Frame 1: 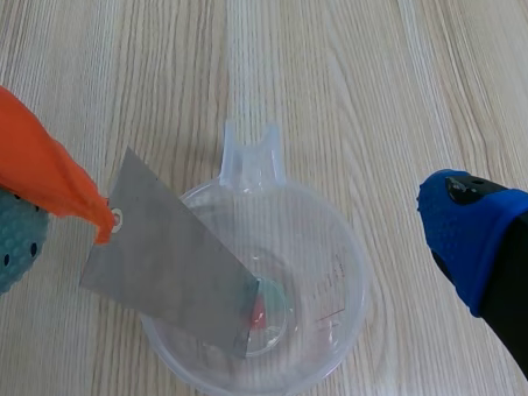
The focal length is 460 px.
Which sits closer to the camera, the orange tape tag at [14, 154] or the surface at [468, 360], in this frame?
That would be the orange tape tag at [14, 154].
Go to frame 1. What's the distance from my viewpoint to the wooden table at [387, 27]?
Estimated at 35.5 cm.
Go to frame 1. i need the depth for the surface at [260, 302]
The surface at [260, 302] sits about 27.1 cm away.
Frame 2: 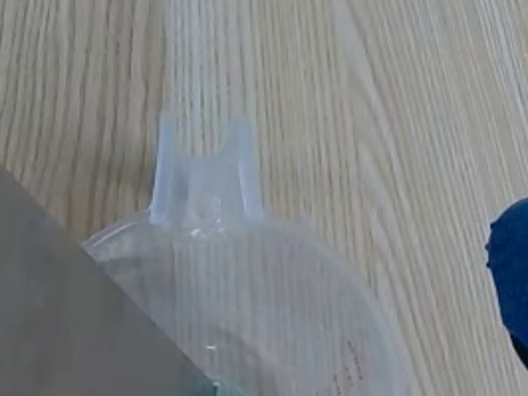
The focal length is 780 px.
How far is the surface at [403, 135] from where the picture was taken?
Maybe 32.4 cm.
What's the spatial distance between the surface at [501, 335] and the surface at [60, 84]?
The distance is about 20.0 cm.
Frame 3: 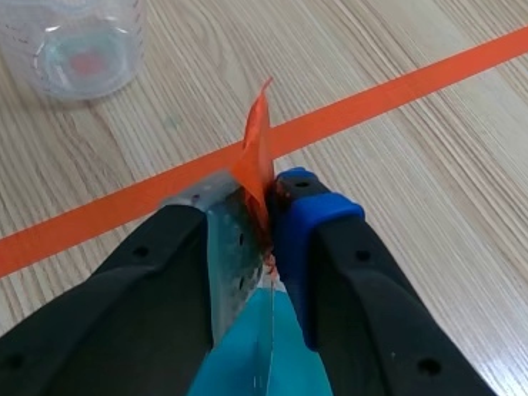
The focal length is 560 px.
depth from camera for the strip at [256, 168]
11.4 cm from the camera.
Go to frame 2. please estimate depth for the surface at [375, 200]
The camera is 31.0 cm from the surface at [375, 200].
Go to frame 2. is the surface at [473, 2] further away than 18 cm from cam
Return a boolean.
true
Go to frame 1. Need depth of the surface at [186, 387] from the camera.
The depth is 25.3 cm.
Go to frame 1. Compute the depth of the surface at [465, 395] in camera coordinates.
It's roughly 26.0 cm from the lens.
